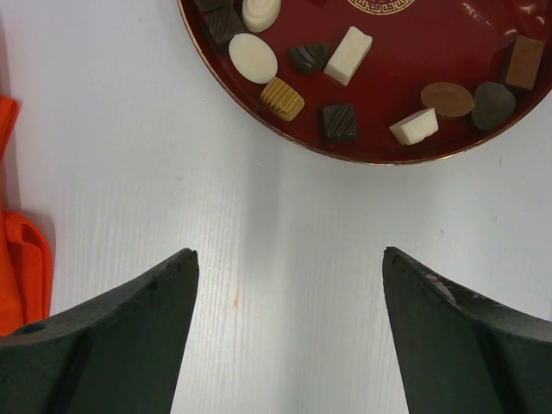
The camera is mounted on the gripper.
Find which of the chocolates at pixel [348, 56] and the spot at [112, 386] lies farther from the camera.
chocolates at pixel [348, 56]
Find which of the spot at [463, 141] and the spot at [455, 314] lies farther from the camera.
spot at [463, 141]
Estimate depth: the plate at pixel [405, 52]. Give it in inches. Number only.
10.9
